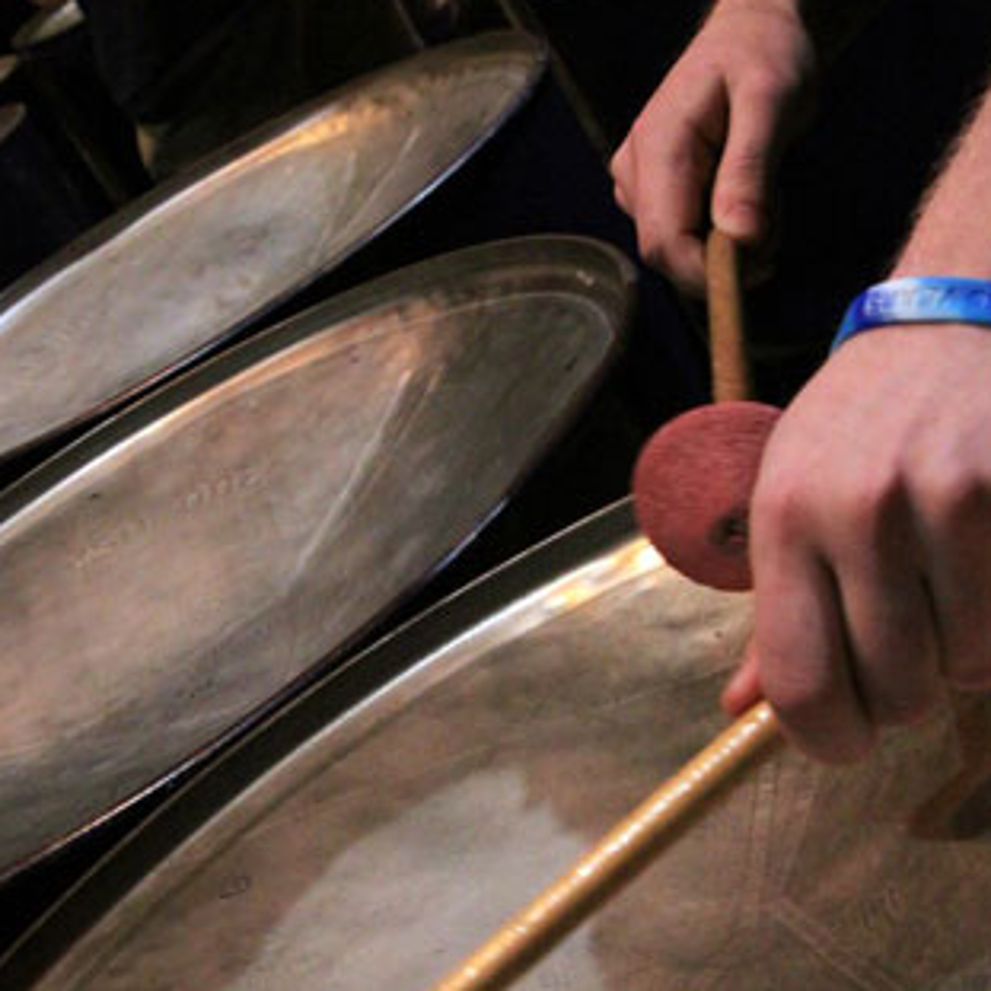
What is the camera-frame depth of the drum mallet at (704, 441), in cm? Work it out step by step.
Edges: (733, 244), (677, 573)
Physical span across the view ≈ 15.7 cm
Span in pixels = sqrt((733 - 677)^2 + (573 - 244)^2) = 334 px
Focal length ≈ 1770 px
Depth = focal length * physical span / span in pixels = 1770 * 15.7 / 334 = 83.2 cm
